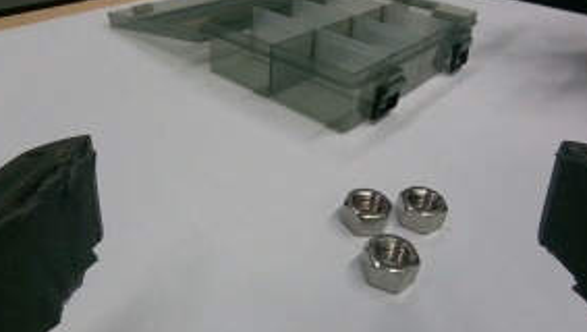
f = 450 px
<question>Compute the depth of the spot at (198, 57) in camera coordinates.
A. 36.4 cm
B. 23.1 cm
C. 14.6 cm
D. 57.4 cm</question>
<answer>A</answer>
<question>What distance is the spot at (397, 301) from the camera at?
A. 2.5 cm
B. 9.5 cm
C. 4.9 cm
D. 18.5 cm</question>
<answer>D</answer>
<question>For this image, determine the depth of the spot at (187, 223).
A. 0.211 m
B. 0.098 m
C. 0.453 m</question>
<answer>A</answer>
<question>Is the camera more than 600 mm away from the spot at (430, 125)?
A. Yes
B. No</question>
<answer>B</answer>
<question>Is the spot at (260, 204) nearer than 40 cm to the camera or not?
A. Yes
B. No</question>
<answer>A</answer>
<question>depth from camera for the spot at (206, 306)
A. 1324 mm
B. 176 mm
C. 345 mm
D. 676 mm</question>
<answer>B</answer>
